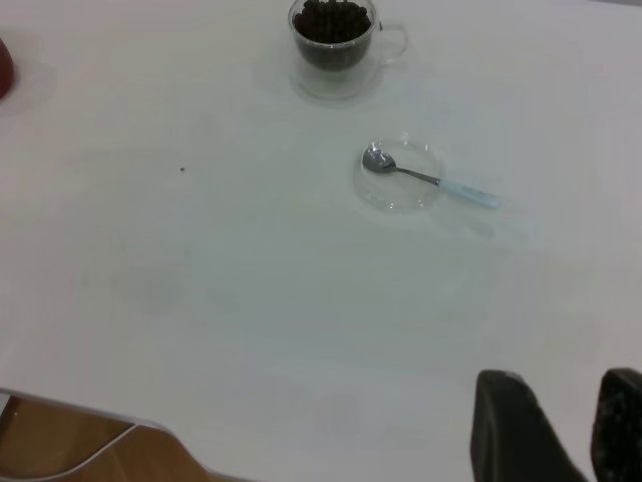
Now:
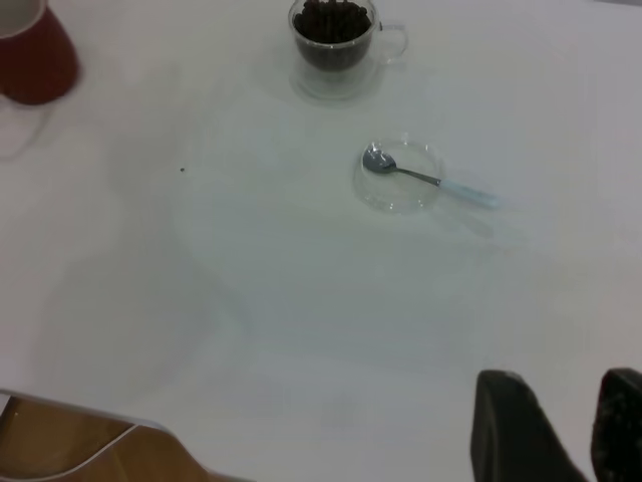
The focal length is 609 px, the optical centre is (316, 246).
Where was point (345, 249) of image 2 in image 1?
[345, 249]
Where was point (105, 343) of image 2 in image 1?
[105, 343]
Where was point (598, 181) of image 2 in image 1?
[598, 181]
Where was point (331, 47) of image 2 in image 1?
[331, 47]
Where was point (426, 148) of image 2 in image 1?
[426, 147]
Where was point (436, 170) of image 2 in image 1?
[436, 170]
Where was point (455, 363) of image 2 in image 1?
[455, 362]
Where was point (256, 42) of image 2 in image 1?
[256, 42]
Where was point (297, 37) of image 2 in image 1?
[297, 37]
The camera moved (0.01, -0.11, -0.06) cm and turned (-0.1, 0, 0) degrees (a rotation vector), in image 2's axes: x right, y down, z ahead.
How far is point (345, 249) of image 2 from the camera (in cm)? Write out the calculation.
Same point in image 1: (345, 249)
Lens distortion: small
With the camera's turn undone = (345, 249) rotated by (0.1, 0, 0) degrees = (345, 248)
Parallax in y = 248 - 249 = -1 px, too small to triangulate
Estimated depth: about 54.3 cm
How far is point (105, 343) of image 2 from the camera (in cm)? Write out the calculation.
Same point in image 1: (105, 343)
Lens distortion: small
With the camera's turn undone = (105, 343) rotated by (0.1, 0, 0) degrees = (105, 342)
Parallax in y = 342 - 343 = -1 px, too small to triangulate
Estimated depth: about 50.6 cm
